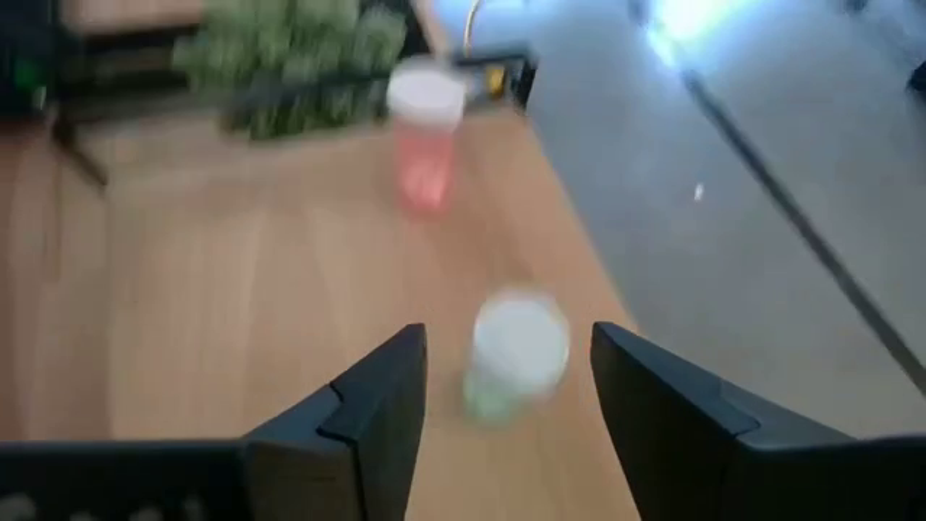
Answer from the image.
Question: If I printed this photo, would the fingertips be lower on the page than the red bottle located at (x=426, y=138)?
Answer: Yes.

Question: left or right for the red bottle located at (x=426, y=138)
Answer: Left.

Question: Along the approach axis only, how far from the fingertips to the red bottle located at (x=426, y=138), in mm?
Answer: 87 millimeters.

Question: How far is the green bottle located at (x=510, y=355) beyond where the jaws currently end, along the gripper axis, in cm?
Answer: 0.9 centimeters.

